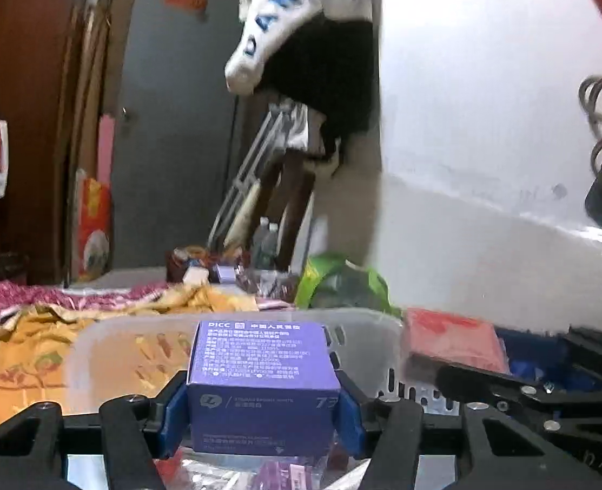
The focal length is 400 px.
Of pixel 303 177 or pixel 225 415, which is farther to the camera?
pixel 303 177

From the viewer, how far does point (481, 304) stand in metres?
0.870

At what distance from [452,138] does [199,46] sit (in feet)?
6.286

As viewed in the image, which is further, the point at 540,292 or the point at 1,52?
the point at 1,52

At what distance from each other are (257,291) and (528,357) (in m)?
1.154

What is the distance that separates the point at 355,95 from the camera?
1210 mm

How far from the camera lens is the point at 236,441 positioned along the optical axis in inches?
4.76

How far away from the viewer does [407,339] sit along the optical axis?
0.654 feet

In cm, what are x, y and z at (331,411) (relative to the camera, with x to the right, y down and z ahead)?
(1.1, 5.3, 12.2)

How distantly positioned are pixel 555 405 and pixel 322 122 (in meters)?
1.184

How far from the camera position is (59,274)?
2033mm

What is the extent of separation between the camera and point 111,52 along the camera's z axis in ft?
6.968

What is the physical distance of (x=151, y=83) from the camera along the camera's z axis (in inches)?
87.37

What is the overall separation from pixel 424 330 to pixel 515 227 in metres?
0.723

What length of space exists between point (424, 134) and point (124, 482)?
1.127m

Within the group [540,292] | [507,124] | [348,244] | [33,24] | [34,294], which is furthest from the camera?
[33,24]

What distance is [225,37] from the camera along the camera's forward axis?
2331 millimetres

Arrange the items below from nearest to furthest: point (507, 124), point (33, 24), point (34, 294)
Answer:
point (507, 124), point (34, 294), point (33, 24)

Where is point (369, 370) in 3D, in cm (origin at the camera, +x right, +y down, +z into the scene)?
(6.8, 12.0, 37.8)

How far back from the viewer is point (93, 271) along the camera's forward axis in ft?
7.308

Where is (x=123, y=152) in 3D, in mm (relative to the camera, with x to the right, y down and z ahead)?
(-1074, -592, 2269)

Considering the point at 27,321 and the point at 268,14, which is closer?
the point at 27,321

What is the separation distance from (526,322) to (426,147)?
535mm
